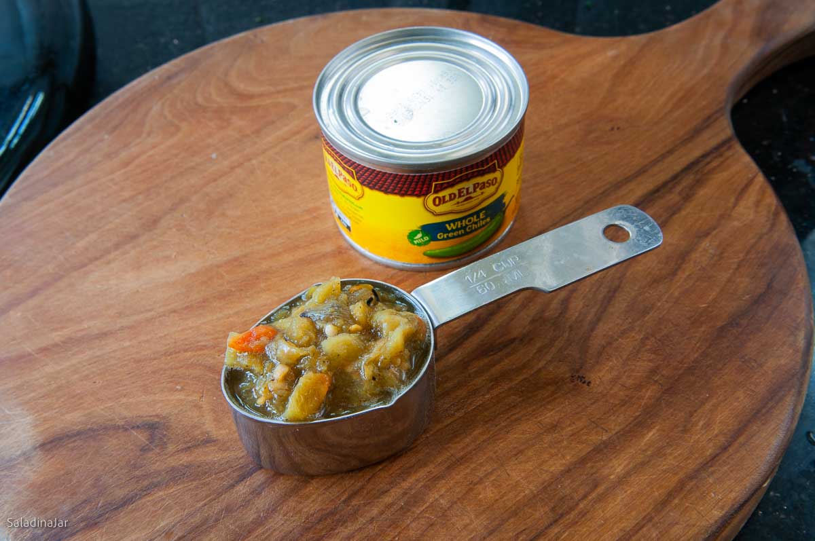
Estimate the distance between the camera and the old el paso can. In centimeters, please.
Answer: approx. 33.8 centimetres
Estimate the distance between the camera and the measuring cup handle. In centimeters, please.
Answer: approx. 33.3 centimetres
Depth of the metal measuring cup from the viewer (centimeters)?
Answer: approx. 32.6 centimetres
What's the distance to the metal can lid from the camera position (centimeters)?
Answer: approx. 35.4 centimetres
